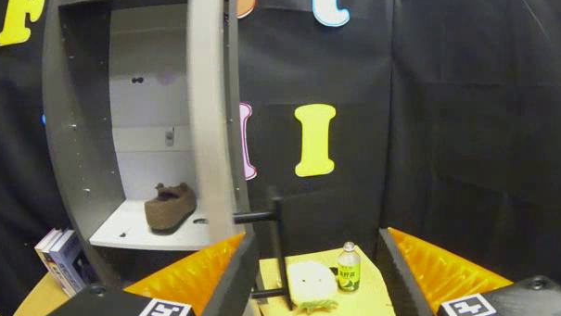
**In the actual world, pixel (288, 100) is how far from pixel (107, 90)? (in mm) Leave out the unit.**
601

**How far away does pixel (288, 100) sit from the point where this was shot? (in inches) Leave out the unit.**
40.8

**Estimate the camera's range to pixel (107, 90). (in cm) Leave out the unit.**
70.5

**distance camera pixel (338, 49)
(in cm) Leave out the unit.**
101.5

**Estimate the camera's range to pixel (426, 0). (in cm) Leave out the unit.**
85.2

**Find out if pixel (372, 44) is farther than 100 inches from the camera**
no

